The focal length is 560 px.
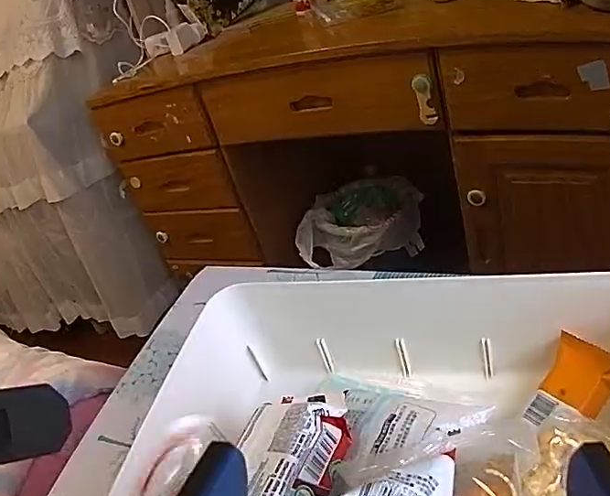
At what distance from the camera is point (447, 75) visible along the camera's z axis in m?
0.868

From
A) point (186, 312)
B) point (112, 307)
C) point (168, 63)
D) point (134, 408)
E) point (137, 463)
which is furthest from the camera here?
point (112, 307)

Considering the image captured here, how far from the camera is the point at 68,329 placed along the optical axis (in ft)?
5.803

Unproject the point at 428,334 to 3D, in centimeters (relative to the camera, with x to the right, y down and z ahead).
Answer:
(8.3, 5.8, 36.7)

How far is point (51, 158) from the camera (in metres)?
1.316

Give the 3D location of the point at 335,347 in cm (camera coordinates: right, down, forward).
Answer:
(2.1, 7.2, 40.4)

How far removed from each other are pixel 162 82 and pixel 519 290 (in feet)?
3.271

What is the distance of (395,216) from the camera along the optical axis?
1.358 meters

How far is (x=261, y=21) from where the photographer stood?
129.2 cm

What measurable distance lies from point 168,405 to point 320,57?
0.754 meters

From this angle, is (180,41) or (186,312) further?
(180,41)

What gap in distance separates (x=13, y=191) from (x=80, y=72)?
38.8 cm

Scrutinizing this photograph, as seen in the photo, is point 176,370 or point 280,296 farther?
point 280,296

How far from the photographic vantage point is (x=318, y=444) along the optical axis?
11.96 inches

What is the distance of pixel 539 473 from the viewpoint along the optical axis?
25.2cm

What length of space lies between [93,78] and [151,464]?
1.268 metres

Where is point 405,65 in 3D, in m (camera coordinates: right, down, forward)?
(0.158, -0.306, 0.889)

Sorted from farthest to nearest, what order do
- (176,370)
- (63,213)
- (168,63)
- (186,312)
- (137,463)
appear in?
(63,213) → (168,63) → (186,312) → (176,370) → (137,463)

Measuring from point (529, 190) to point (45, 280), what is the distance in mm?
1439

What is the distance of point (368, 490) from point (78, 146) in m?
1.346

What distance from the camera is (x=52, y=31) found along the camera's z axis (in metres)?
1.248

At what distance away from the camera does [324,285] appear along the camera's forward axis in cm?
37.1

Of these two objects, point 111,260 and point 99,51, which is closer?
point 99,51
